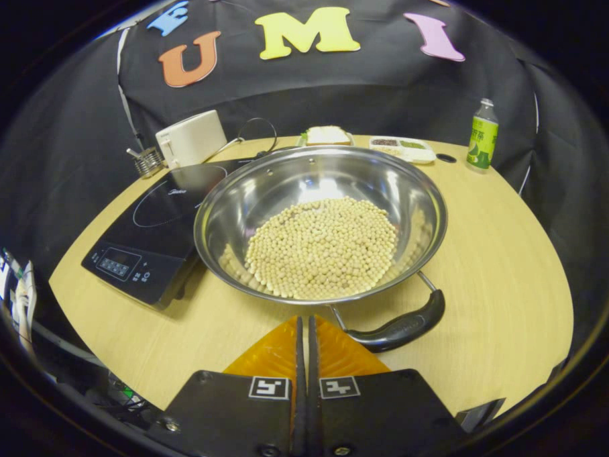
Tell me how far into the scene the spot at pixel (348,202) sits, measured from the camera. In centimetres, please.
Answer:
It's 30.0 cm away.
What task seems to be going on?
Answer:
Possibly cooking or handling a pan of beans
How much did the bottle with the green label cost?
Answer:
The photo doesn't show what the bottle cost, so I can't tell.
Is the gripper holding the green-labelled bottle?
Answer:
No, it isn't.
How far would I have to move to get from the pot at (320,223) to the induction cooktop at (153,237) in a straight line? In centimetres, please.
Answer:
It's about 23.2 cm.
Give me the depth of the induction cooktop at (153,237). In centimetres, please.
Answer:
Its depth is about 24.4 cm.
